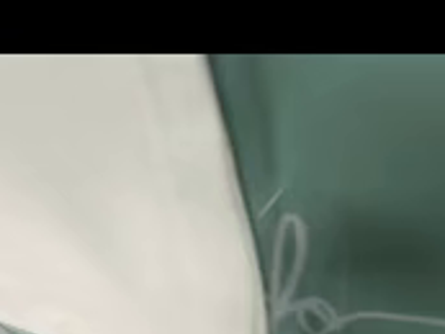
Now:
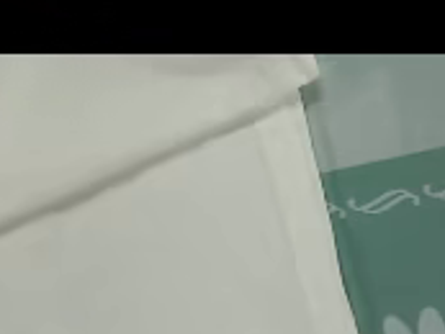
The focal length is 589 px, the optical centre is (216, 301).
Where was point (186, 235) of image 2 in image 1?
out of view
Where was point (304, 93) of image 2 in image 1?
out of view
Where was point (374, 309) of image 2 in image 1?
out of view
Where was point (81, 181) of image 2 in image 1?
out of view
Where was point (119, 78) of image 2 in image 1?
out of view
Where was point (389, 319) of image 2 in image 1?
out of view
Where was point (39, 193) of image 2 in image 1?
out of view
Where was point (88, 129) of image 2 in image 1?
out of view
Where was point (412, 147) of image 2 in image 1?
out of view
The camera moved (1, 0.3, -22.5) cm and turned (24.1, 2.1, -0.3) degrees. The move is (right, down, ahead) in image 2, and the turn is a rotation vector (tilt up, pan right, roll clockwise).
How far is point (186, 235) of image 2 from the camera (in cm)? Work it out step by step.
In image 1: out of view, so can't triangulate
Estimated depth ≈ 35.0 cm
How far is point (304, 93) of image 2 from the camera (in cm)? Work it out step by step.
In image 1: out of view, so can't triangulate
Estimated depth ≈ 29.1 cm
